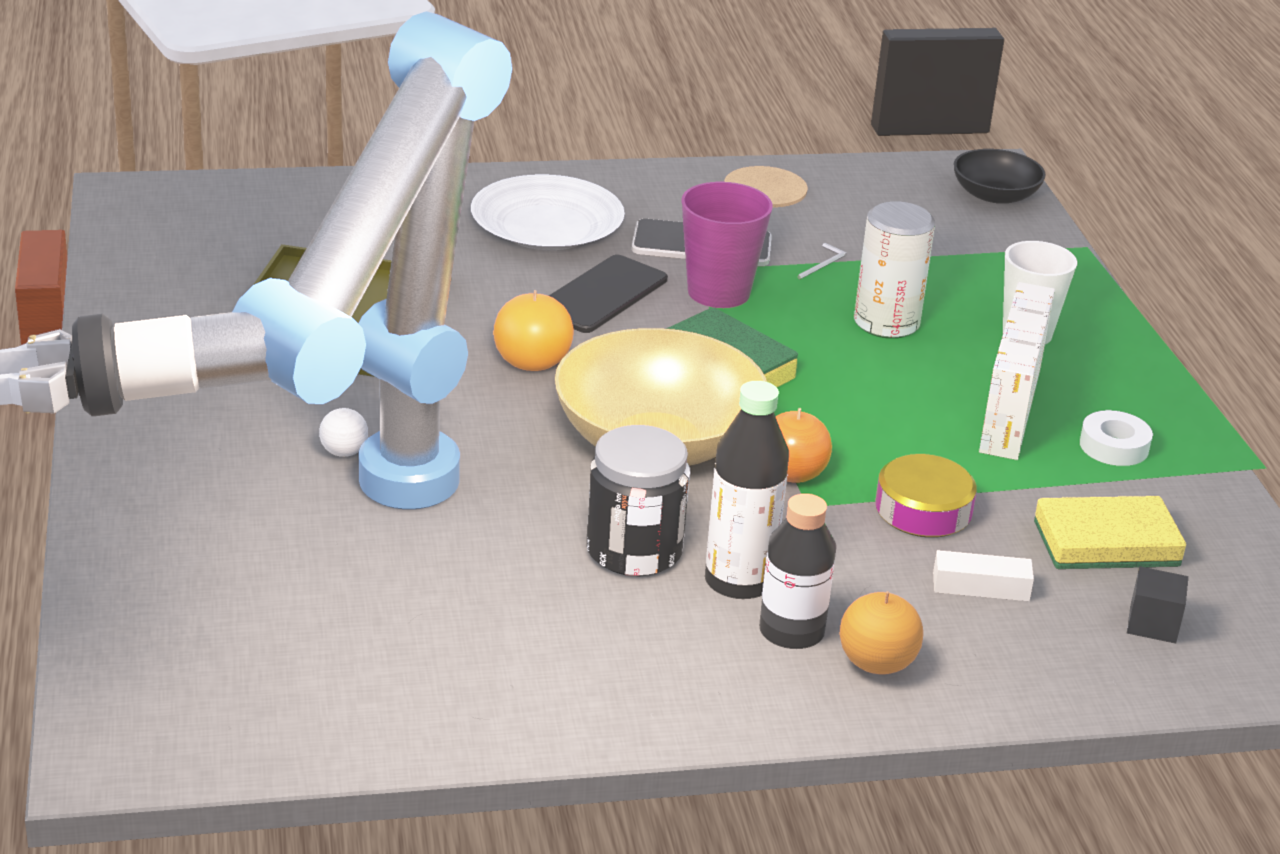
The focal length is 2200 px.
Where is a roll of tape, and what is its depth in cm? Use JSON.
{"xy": [1115, 448], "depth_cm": 199.9}
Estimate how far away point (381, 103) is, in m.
4.23
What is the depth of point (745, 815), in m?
2.64
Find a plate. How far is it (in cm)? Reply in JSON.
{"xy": [547, 211], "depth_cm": 234.8}
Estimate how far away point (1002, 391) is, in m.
1.97
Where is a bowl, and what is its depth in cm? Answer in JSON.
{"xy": [998, 175], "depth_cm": 247.9}
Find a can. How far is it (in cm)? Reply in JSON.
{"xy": [925, 495], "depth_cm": 188.7}
